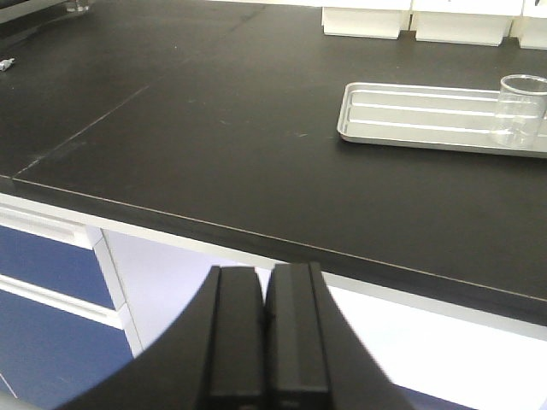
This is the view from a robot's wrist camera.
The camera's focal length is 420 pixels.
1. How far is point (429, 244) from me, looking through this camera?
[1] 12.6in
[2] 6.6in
1
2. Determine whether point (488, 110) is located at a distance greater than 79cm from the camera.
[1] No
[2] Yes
1
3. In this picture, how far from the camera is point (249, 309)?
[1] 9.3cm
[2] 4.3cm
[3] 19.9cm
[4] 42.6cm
1
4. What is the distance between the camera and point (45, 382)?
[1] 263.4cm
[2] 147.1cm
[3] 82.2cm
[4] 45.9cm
3
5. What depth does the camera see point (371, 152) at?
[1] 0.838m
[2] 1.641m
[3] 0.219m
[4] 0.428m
4
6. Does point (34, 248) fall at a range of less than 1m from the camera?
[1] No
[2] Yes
2
